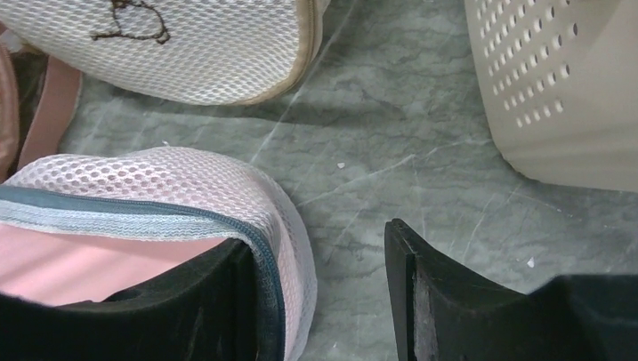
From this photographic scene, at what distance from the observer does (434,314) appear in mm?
67

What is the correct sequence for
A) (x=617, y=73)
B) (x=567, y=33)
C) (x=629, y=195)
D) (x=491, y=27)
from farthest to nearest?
(x=629, y=195) → (x=491, y=27) → (x=567, y=33) → (x=617, y=73)

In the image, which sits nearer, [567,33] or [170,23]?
[567,33]

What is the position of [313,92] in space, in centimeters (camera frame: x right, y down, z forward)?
(-0.3, -5.6, 24.9)

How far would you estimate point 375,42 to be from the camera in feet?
0.801

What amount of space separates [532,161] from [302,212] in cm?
13.7

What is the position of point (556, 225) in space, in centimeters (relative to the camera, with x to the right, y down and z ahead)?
(14.8, 2.8, 23.0)

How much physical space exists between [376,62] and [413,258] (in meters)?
0.175

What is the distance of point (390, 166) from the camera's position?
0.243 metres

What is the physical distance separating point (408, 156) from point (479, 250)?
0.074m

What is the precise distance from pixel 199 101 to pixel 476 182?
0.178 meters

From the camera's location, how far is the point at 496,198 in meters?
0.235

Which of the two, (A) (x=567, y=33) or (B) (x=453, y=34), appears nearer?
(A) (x=567, y=33)

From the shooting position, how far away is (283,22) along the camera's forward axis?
17.5cm

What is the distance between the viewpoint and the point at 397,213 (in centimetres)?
24.2

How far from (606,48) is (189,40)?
177mm

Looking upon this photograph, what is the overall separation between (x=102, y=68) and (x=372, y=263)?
0.192 meters

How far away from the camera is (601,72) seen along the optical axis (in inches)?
4.21

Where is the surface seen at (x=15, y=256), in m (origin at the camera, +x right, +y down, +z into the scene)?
(-0.122, 0.031, 0.162)

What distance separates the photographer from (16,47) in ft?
0.766

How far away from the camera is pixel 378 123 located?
24.4 cm

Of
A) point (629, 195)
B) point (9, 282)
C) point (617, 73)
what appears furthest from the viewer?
point (629, 195)

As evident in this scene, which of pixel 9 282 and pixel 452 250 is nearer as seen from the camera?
pixel 9 282
